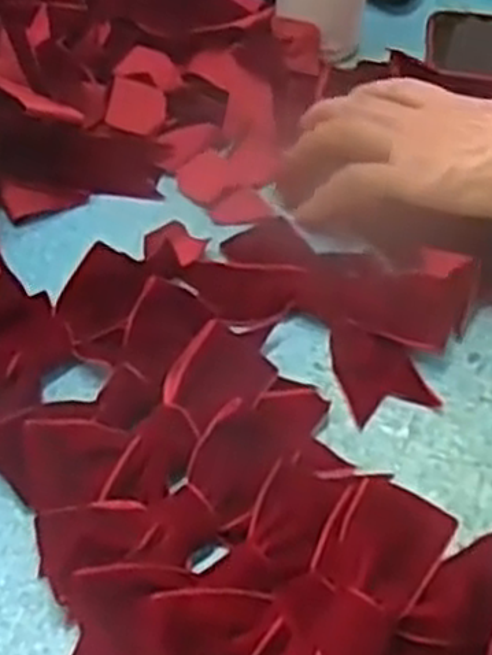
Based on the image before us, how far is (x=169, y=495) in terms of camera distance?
429 millimetres

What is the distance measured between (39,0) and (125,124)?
0.09 meters

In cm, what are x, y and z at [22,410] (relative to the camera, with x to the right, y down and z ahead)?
(-10.0, 3.7, 45.1)

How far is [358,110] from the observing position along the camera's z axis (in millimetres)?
557

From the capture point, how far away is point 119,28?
59.7cm

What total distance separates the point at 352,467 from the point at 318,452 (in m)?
0.02

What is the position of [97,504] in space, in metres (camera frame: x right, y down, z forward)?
(-0.061, 0.072, 0.420)

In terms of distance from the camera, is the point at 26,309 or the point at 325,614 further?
the point at 26,309

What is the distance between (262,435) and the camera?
452 millimetres

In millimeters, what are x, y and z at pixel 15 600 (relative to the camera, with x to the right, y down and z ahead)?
(-90, 106, 401)

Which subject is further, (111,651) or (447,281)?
(447,281)

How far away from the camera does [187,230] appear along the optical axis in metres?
0.55

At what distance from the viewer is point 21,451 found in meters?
0.43

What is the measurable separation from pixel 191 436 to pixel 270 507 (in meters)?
0.05

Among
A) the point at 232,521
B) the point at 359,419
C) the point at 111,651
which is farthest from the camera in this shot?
the point at 359,419

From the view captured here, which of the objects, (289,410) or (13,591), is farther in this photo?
(289,410)

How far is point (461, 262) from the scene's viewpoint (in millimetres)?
506

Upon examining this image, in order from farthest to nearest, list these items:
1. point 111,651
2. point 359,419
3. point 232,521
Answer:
1. point 359,419
2. point 232,521
3. point 111,651

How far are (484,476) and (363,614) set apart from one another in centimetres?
10.6

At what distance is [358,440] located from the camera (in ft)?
1.53

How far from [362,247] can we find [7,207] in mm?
191

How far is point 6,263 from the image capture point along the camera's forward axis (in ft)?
1.69

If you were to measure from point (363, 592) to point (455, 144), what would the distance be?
0.758ft
